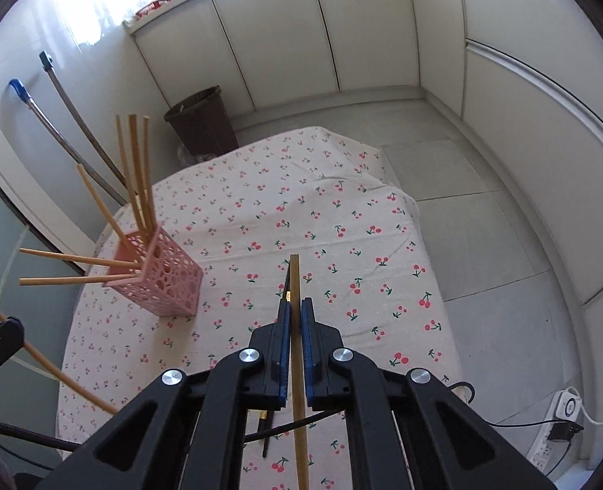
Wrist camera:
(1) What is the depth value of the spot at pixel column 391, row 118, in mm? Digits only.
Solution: 926
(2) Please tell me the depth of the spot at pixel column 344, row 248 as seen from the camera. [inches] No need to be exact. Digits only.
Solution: 11
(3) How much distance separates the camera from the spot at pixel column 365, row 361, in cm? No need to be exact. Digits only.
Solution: 8
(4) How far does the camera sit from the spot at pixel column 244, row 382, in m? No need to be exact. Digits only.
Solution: 0.07
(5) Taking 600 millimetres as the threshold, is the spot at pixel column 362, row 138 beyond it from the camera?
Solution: Yes.
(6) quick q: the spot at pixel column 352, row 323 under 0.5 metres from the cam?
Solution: Yes.
